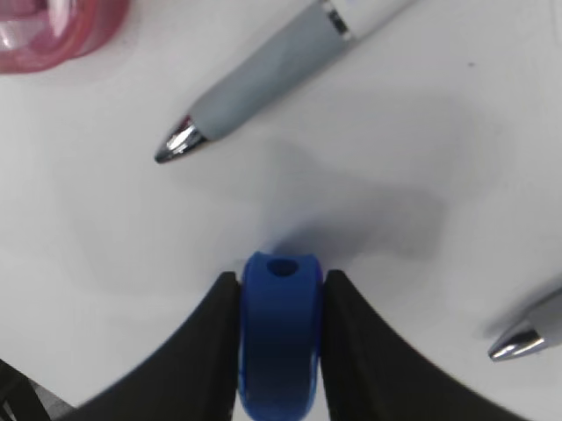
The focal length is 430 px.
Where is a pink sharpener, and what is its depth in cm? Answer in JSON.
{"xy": [48, 30], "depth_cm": 9.0}
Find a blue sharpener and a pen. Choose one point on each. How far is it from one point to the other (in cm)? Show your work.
Blue sharpener: pixel (279, 337), depth ≈ 9.9 cm
Pen: pixel (273, 66), depth ≈ 9.4 cm
Offset across the image ≈ 6.1 cm
Depth offset = 9.9 - 9.4 = 0.5 cm
Distance = √(offset across the image² + depth offset²) = √(6.1² + 0.5²) = 6.1 cm
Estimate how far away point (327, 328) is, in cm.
10.5
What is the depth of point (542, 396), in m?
0.144
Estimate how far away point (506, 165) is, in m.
0.109
